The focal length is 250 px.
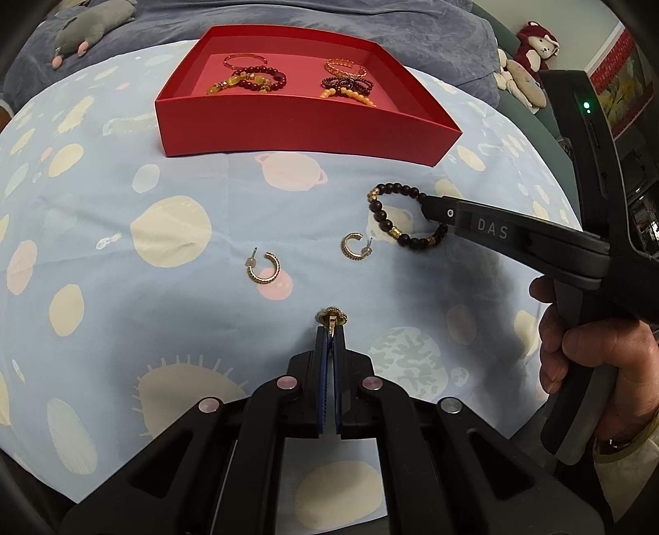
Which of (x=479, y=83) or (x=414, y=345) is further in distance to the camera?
(x=479, y=83)

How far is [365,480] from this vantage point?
100mm

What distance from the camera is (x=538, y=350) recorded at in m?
0.171

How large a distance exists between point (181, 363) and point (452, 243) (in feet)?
0.665

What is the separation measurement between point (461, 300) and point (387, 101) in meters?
0.250

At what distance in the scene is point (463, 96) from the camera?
0.412 m

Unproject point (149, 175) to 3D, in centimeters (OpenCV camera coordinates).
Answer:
(-12.7, -6.5, 13.7)

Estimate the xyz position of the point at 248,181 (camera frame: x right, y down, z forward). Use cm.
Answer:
(-5.4, -5.7, 15.7)

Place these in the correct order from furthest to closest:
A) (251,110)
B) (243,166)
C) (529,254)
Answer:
1. (243,166)
2. (251,110)
3. (529,254)

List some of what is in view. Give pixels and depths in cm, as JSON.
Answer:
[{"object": "small gold ornament", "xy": [332, 318], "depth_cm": 13.1}]

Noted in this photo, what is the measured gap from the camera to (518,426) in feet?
0.443

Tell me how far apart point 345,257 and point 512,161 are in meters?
0.393

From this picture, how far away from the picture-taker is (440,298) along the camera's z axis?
162 millimetres

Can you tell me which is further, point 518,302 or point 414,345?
point 518,302

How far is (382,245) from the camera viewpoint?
0.165 m

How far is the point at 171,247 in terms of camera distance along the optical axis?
0.125 m

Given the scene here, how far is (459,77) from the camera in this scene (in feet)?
2.483

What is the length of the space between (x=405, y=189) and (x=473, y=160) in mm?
162
